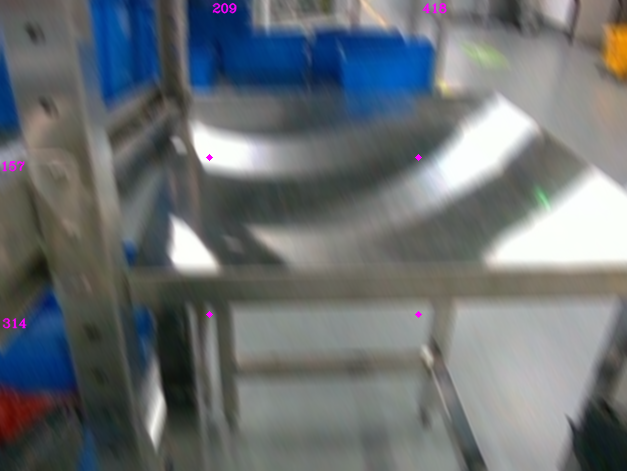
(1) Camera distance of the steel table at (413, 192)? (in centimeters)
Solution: 72.3
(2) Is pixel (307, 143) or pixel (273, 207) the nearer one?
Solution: pixel (273, 207)
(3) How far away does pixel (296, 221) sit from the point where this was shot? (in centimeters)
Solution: 65.1
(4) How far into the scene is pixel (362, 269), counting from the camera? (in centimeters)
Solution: 56.4
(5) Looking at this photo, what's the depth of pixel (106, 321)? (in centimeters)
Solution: 51.1
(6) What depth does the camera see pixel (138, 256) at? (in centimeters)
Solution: 56.7
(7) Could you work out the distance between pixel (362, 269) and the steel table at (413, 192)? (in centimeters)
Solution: 19.1
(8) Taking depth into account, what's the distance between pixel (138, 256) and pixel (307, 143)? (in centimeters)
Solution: 37.7
